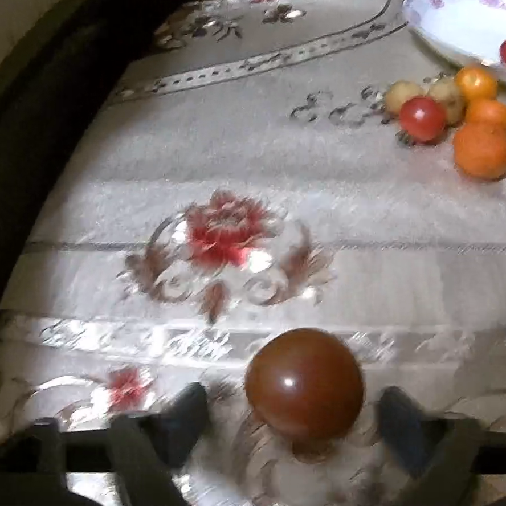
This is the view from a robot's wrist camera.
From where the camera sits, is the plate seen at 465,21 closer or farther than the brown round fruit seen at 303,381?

farther

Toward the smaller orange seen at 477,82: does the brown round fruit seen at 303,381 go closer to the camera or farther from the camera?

farther

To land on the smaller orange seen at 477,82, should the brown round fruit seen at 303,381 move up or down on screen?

up

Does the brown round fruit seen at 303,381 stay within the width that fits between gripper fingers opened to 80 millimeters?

Yes

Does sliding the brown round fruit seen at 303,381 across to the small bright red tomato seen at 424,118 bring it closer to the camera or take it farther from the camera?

farther

